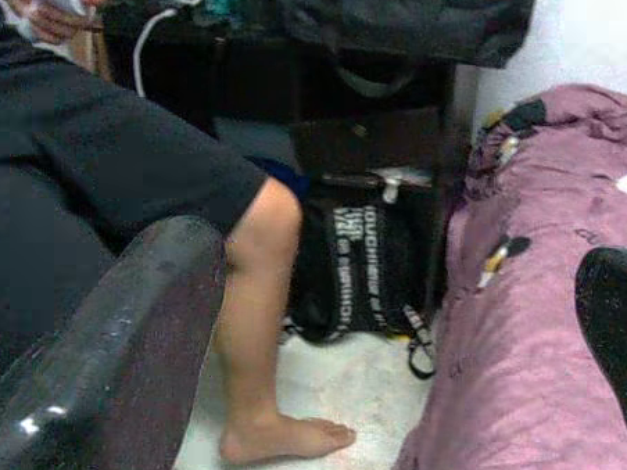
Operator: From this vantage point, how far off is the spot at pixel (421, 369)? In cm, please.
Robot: 115.6 cm
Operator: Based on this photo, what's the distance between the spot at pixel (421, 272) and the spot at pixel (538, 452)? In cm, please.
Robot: 66.4 cm
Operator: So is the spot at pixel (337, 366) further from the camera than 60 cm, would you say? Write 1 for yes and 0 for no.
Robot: 1
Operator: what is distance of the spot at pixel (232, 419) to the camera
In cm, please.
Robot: 92.4 cm
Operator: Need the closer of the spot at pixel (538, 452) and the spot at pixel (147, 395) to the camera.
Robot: the spot at pixel (147, 395)
